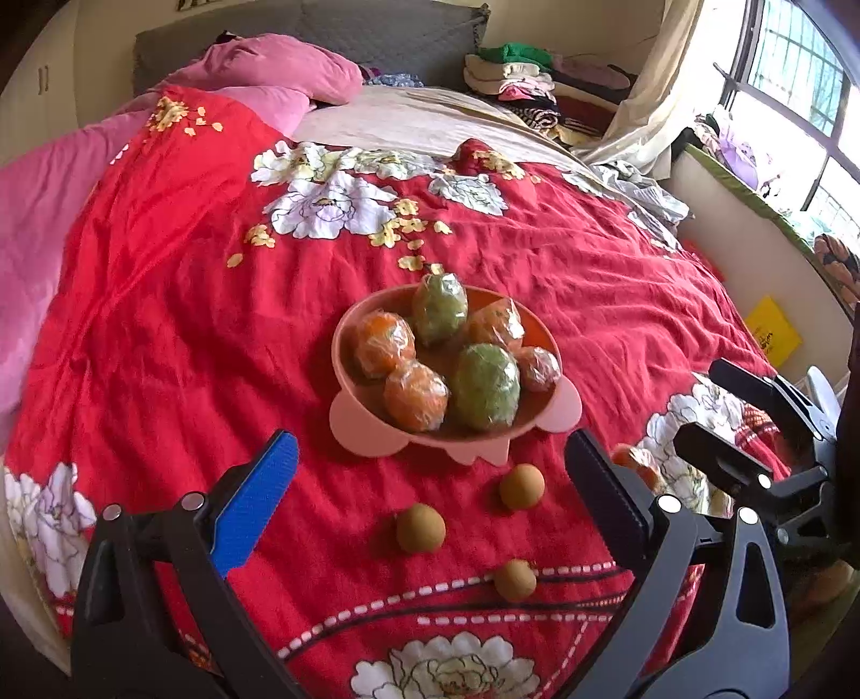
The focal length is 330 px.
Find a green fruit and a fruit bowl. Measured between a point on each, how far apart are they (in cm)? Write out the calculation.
Green fruit: at (485, 384), depth ≈ 18.6 cm
Fruit bowl: at (359, 418), depth ≈ 17.4 cm
Offset in the image plane ≈ 7.1 cm
Depth offset = 18.6 - 17.4 = 1.2 cm
Distance = √(offset in the image plane² + depth offset²) = √(7.1² + 1.2²) = 7.2 cm
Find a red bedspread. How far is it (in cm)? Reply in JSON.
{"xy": [177, 348], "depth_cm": 19.1}
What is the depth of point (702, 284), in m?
0.363
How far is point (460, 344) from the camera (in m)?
0.231
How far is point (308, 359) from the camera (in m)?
0.202
